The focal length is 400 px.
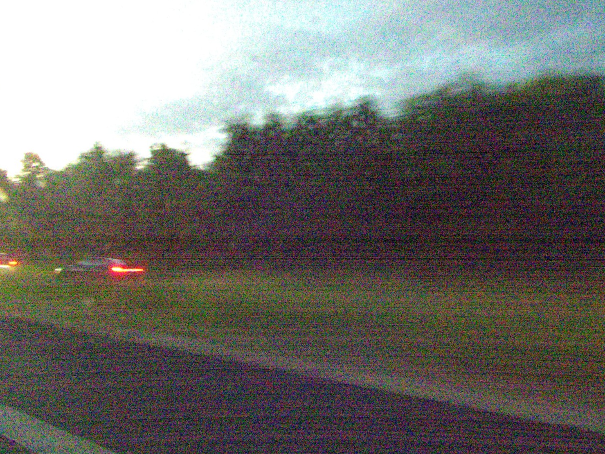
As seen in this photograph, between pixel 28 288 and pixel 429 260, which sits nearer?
pixel 28 288

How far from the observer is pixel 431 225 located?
2416 centimetres

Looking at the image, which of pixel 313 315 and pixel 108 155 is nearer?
pixel 313 315

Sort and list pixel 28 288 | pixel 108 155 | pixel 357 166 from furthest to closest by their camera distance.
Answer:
pixel 108 155 > pixel 357 166 > pixel 28 288

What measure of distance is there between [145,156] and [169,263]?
78.7 ft

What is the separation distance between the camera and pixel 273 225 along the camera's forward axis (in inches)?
1073

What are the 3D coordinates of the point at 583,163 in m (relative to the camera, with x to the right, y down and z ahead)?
(15.76, -3.43, 23.24)

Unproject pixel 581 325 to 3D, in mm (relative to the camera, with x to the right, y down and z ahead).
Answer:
(3675, 1256, 5385)

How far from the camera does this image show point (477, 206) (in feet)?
78.3

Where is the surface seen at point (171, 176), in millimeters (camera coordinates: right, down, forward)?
(-10593, -3909, 32247)

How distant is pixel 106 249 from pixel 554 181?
31208 mm

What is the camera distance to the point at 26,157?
40371 mm

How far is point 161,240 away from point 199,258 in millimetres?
4181

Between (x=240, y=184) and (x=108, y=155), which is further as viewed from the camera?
(x=108, y=155)

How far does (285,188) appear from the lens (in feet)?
89.3

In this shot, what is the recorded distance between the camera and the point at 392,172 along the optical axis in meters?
29.6

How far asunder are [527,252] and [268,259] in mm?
15242

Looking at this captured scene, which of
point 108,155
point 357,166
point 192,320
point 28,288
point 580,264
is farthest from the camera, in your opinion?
point 108,155

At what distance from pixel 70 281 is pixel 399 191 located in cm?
1993

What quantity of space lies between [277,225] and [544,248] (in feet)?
51.7

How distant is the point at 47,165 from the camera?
41.4 m

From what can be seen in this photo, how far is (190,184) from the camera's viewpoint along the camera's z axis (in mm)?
31409

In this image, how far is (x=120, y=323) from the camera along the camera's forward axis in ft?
25.6
